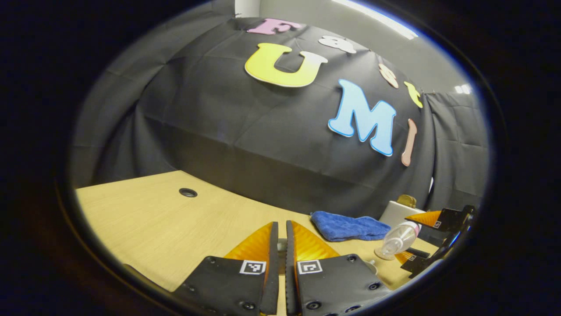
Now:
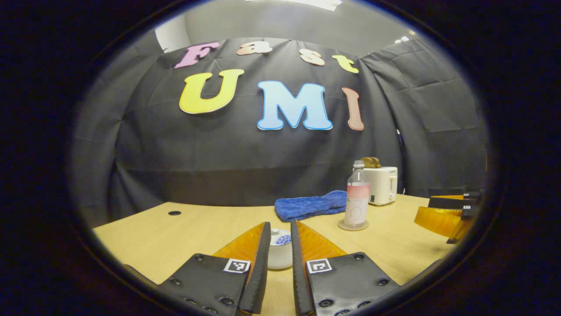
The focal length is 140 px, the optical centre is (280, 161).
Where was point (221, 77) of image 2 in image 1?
[302, 57]
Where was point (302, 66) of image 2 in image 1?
[379, 80]
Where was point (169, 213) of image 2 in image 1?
[181, 190]
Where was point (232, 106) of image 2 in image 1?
[304, 91]
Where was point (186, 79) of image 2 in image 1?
[260, 44]
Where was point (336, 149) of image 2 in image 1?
[385, 176]
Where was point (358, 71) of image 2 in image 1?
[422, 106]
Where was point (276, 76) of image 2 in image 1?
[355, 80]
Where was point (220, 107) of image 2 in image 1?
[295, 86]
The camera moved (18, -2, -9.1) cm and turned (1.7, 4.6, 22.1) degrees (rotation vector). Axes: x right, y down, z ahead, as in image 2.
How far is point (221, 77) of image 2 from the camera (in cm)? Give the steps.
In image 1: (302, 57)
Lens distortion: too large to triangulate
Depth by eye ~ 61.8 cm
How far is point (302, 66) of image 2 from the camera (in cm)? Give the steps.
In image 1: (379, 80)
Lens distortion: too large to triangulate
Depth by eye ~ 70.2 cm
